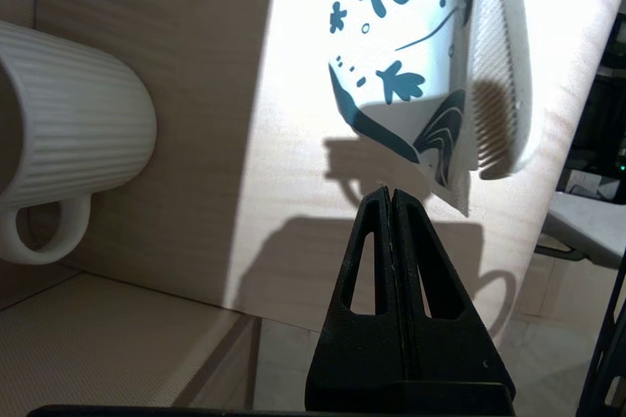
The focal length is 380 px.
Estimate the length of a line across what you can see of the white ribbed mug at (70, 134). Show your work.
True size ≈ 12.0 cm
Endpoints: (70, 41), (70, 251)
Size in the image = 251 − 41 = 210 px
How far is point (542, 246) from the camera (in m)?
0.792
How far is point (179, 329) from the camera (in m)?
0.241
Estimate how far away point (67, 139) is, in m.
0.179
